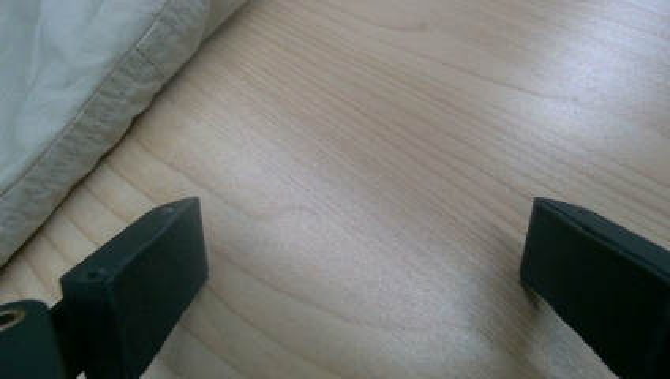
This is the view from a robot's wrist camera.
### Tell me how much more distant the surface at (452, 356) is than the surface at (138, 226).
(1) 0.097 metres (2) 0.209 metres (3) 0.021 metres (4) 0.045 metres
3

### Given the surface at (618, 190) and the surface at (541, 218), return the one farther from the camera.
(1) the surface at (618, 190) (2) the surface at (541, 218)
1

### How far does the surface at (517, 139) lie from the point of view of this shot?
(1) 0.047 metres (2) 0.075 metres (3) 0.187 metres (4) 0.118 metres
4

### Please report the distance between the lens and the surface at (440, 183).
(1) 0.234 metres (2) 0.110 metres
2

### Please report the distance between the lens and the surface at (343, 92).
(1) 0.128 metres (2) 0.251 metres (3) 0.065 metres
1

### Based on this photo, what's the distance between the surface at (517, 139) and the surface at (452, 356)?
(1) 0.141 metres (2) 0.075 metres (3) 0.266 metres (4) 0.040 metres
2

